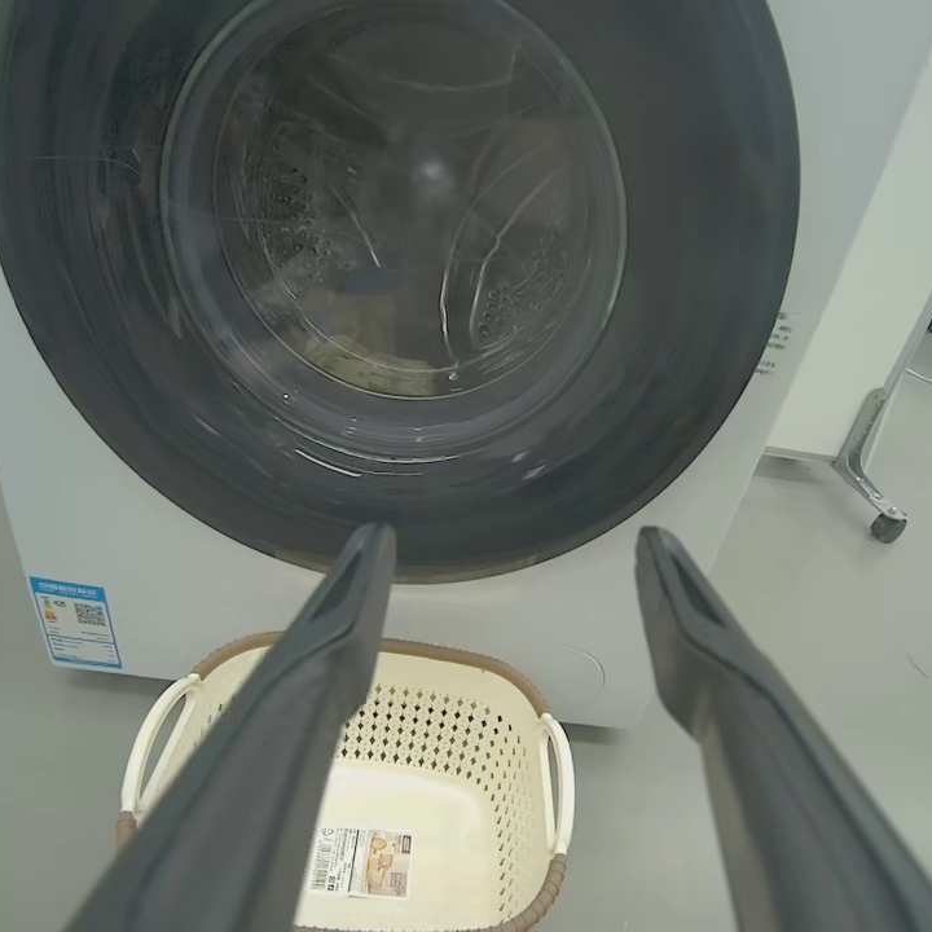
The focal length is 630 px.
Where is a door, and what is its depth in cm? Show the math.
Position in the image: (706, 260)
Opposite edges: (11, 291), (782, 291)
Size in pixels = 782 − 11 = 771 px
True size ≈ 46.4 cm
Depth = focal length × true size / size in pixels = 630 × 46.4 / 771 = 37.9 cm
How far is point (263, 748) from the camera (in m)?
0.068
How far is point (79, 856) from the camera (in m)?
0.480
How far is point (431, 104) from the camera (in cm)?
38.3
